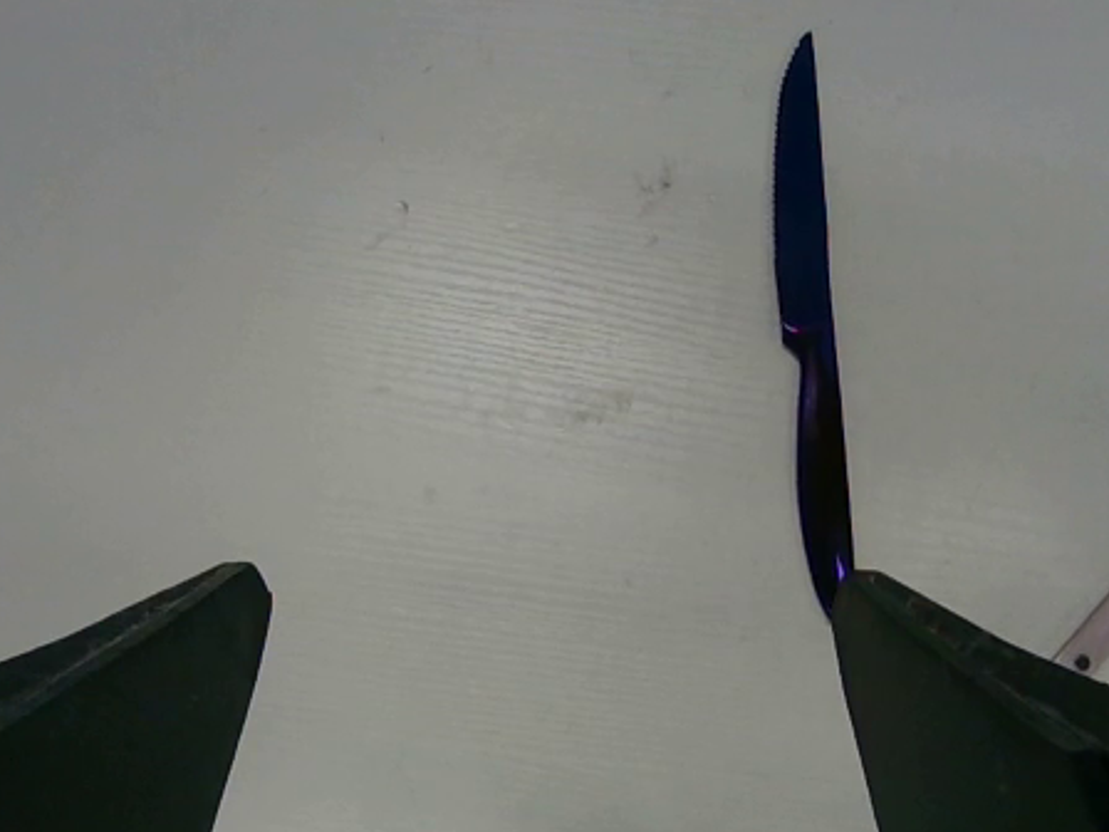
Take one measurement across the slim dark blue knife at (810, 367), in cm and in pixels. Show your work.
Real size ≈ 19.8 cm
Opposite edges: (787, 67), (830, 612)
Size in the image = sqrt((830 - 787)^2 + (612 - 67)^2) = 547 px
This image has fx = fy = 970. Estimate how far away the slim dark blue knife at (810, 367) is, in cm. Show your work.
Depth = focal length * real size / size in the image = 970 * 19.8 / 547 = 35.1 cm
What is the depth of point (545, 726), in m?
0.332
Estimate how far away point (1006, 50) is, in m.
0.352
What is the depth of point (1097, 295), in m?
0.341
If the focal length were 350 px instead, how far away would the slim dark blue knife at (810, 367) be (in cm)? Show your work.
Depth = focal length * real size / size in the image = 350 * 19.8 / 547 = 12.7 cm
